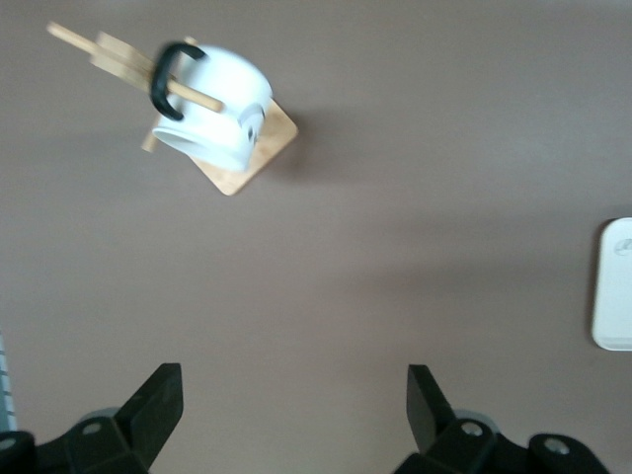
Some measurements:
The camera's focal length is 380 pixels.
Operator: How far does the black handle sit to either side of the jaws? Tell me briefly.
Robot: 0.105 m to the left.
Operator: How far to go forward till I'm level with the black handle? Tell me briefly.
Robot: 0.147 m more.
